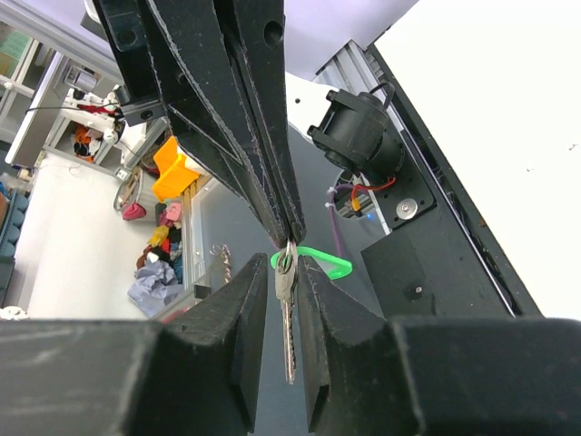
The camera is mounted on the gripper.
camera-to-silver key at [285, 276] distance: 0.15 m
